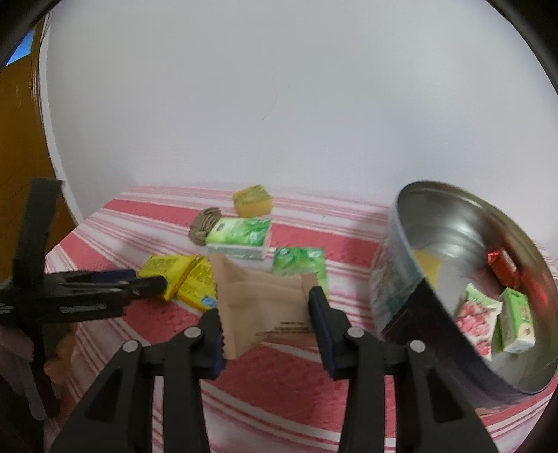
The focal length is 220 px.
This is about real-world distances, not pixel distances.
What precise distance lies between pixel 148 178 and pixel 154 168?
0.180ft

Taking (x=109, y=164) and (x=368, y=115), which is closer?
(x=368, y=115)

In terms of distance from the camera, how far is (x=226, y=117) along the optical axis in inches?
14.11

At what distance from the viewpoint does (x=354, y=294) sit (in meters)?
0.196

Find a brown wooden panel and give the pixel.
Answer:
(17, 167)

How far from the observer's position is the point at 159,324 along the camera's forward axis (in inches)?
7.19

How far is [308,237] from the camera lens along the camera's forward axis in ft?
0.898

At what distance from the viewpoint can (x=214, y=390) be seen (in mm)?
132

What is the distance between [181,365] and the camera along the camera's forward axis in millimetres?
59

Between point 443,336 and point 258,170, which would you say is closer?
point 443,336

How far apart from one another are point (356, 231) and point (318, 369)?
7.69 inches

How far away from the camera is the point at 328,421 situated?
0.352 feet

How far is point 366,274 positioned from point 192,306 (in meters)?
0.186

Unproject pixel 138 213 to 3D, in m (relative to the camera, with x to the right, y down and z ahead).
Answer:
(-0.303, -0.068, 0.392)

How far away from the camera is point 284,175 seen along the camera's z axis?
395 millimetres

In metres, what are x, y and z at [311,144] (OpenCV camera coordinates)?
(0.062, -0.178, 0.343)

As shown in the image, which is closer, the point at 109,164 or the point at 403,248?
the point at 403,248

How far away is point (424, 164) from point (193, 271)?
38.7 cm
